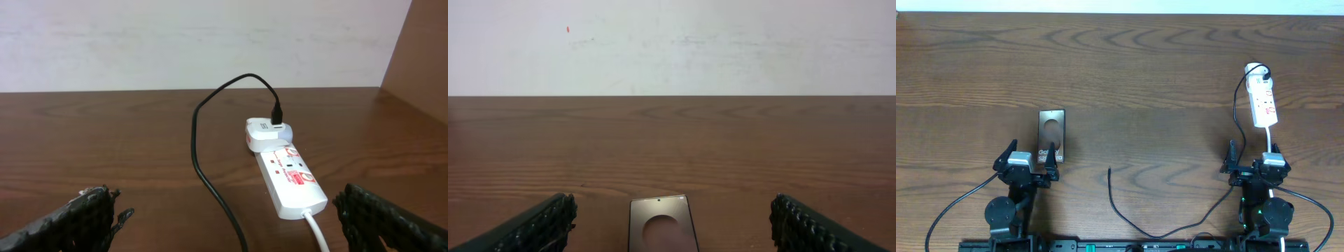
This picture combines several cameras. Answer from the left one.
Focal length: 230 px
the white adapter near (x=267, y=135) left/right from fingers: 0.067 m right
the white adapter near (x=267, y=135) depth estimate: 0.342 m
